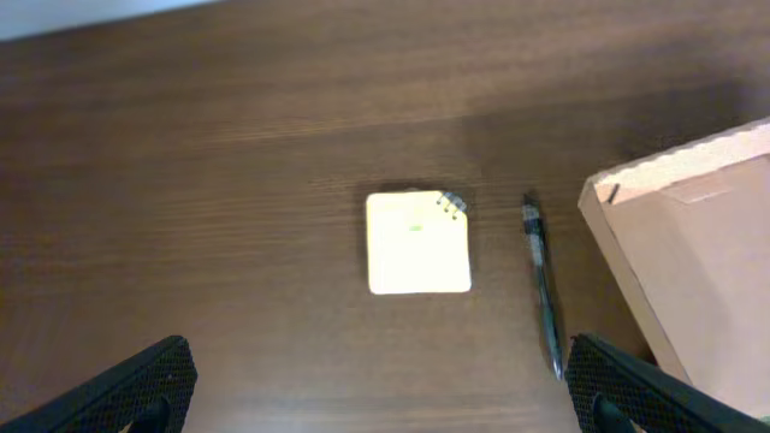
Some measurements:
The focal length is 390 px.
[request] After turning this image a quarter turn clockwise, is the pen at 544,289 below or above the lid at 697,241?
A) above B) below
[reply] A) above
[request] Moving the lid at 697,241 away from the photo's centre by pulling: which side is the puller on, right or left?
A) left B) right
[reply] B) right
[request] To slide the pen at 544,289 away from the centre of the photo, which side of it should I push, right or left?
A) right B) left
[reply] B) left
